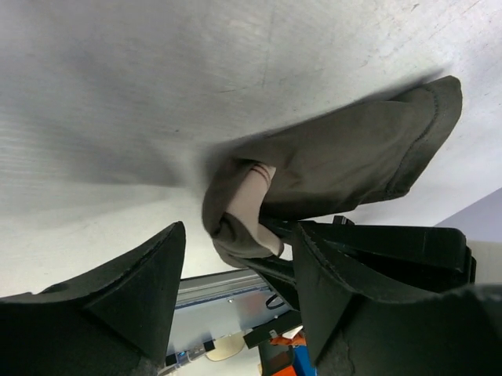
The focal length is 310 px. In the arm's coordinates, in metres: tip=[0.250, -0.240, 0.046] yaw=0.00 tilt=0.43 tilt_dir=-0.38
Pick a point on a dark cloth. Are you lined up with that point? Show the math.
Dark cloth: pixel (363, 153)
Spot straight below the gripper: (215, 173)
Offset right in the image ~ 0.083 m
Offset up in the image ~ -0.005 m, after correcting for the viewing angle (in raw pixels, the point is above the landing spot)
Image right, in the arm's axes = (cos(yaw), sin(yaw)) = (cos(0.00), sin(0.00)) = (1.000, 0.000)
Image up, in the arm's axes = (-sin(yaw), cos(yaw)) = (0.000, 1.000)
Move = offset right * image right + offset up * image up = 0.083 * (1.000, 0.000) + (-0.005) * (0.000, 1.000) = (0.083, -0.005) m
Goal = tip + move = (0.250, -0.240) + (0.083, -0.005) = (0.333, -0.245) m
Distance to move = sqrt(0.083**2 + (-0.005)**2) = 0.083 m
Lined up (within 0.02 m)? 0.083 >= 0.02, so no
